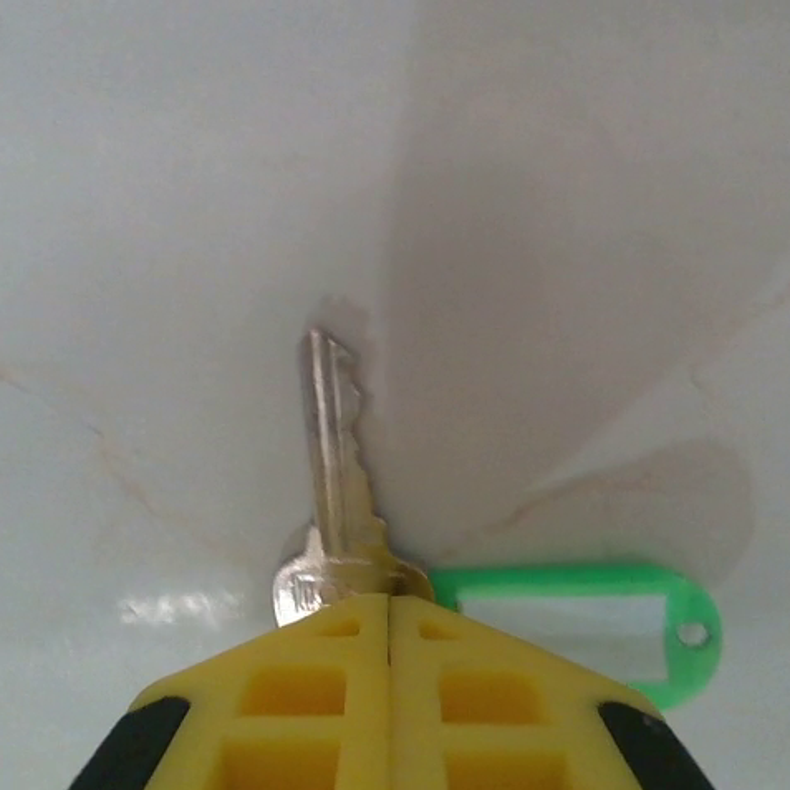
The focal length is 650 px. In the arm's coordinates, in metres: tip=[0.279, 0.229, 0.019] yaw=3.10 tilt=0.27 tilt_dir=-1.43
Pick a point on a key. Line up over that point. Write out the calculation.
Key: pixel (345, 562)
Where the gripper would land: (395, 610)
Error right in the picture ≈ -0.007 m
Error up in the picture ≈ 0.009 m
Picture right, in the arm's axes = (cos(yaw), sin(yaw)) = (cos(3.10), sin(3.10)) = (-0.999, 0.042)
Picture up, in the arm's axes = (-sin(yaw), cos(yaw)) = (-0.042, -0.999)
Move = error right * picture right + error up * picture up = -0.007 * (-0.999, 0.042) + 0.009 * (-0.042, -0.999) = (0.007, -0.009) m
Goal = tip + move = (0.279, 0.229) + (0.007, -0.009) = (0.286, 0.220) m
Length of the move = sqrt(0.007^2 + (-0.009)^2) = 0.011 m
Lined up before moving (within 0.02 m)? 0.011 < 0.02, so yes
